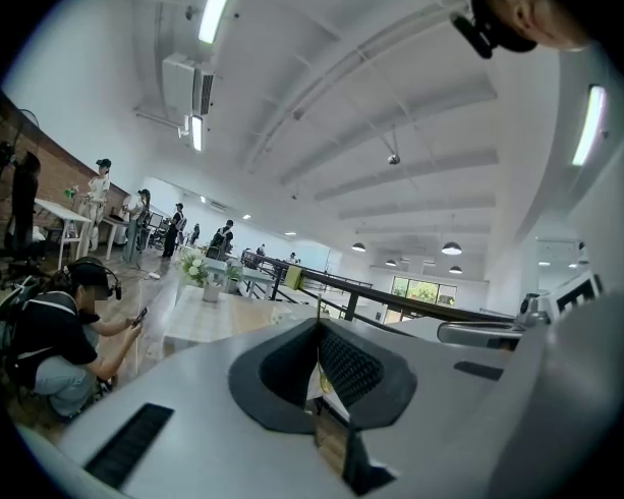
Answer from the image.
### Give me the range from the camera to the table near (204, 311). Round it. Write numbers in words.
Fifty-one centimetres

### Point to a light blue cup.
No light blue cup in this image

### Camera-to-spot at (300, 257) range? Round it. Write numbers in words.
Five hundred nine centimetres

